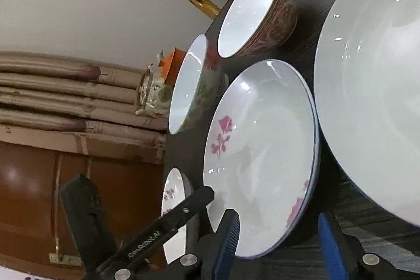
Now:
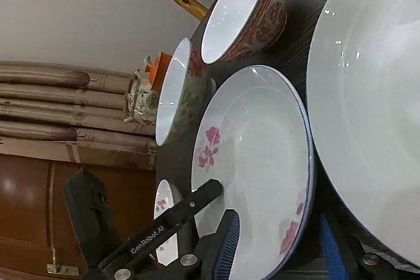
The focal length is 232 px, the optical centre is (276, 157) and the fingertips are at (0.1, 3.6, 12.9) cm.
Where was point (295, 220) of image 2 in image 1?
[300, 196]
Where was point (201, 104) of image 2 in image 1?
[216, 95]
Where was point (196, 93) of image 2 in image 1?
[211, 85]
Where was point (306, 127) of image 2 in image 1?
[314, 112]
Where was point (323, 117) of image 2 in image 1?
[329, 104]
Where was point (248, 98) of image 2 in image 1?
[261, 89]
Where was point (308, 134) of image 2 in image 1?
[317, 119]
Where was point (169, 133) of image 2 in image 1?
[184, 122]
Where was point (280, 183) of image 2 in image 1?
[288, 164]
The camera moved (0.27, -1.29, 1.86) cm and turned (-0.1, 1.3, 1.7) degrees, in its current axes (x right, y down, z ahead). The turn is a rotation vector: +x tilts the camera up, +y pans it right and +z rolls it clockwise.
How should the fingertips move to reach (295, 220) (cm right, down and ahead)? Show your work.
In image 1: (300, 196)
Lens distortion: too large to triangulate
Depth ≈ 14.3 cm
Right of the camera = (x - centre x) · depth / focal length = (295 - 276) · 14.3 / 232 = 1.2 cm
Down from the camera = (y - centre y) · depth / focal length = (220 - 157) · 14.3 / 232 = 3.9 cm
Offset = (right, down, depth) - fingertips = (1.2, 3.9, 14.3) - (0.1, 3.6, 12.9) = (1.1, 0.3, 1.4) cm
Between the fingers? maybe
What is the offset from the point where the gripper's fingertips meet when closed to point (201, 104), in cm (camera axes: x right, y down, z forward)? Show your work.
In image 1: (216, 95)
Lens distortion: small
Corrected for the turn = (216, 95) rotated by (0.1, -1.3, -1.7) degrees = (208, 96)
Shift in y = 96 - 104 = -8 px, too small to triangulate
Depth ≈ 26.3 cm
Right of the camera ≈ -9.0 cm
Down from the camera ≈ -6.4 cm
Offset = (right, down, depth) - fingertips = (-9.0, -6.4, 26.3) - (0.1, 3.6, 12.9) = (-9.1, -10.0, 13.4) cm
Between the fingers? no
